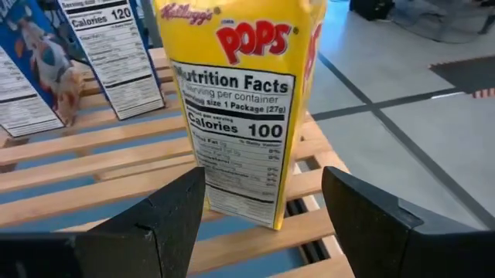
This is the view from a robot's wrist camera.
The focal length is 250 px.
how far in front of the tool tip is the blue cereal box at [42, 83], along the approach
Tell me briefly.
Still 8.8 centimeters.

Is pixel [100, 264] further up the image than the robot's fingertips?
No.

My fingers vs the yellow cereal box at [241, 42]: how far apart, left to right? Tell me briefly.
Approximately 1.1 centimeters to the left.

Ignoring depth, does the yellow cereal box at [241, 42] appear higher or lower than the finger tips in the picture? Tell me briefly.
In the picture, the yellow cereal box at [241, 42] appears higher than the finger tips.

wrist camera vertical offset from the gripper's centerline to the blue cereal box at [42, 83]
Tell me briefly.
Should be 2.9 centimeters up.

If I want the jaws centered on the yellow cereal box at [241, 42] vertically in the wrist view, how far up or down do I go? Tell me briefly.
Jog 5.6 centimeters up.

